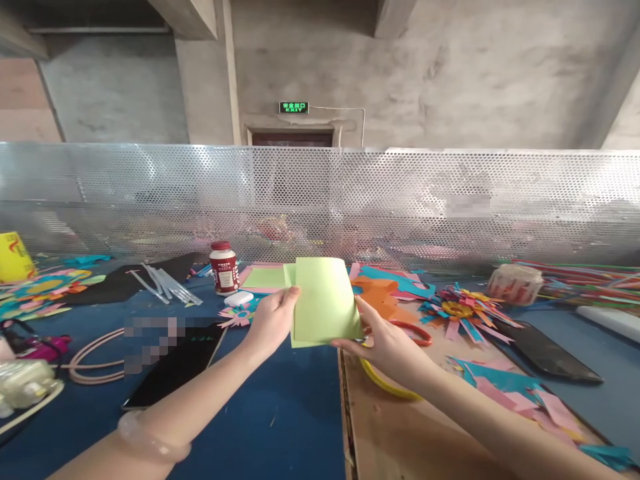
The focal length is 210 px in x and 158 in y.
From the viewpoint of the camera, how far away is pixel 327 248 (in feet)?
2.386

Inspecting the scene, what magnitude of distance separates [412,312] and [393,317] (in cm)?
5.9

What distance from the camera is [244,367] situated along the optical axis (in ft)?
0.750

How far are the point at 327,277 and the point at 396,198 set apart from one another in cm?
47.5

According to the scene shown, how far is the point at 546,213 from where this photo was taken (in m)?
0.667

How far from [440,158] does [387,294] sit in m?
0.524

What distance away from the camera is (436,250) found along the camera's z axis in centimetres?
73.2

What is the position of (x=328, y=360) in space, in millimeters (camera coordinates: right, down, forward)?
(12, 241, 316)

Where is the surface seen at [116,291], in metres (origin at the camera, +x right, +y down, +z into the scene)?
(-0.514, 0.173, 0.510)

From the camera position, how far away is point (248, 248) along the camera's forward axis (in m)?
0.795

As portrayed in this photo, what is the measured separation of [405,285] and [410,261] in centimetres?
19.8

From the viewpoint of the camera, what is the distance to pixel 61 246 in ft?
2.784

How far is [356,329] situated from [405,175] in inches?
22.29

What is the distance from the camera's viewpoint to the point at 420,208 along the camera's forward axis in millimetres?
659

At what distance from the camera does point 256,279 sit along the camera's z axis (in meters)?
0.612

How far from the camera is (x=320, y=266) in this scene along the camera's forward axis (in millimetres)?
308

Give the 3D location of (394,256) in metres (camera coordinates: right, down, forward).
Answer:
(0.260, 0.074, 0.749)

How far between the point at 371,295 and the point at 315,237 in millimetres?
320
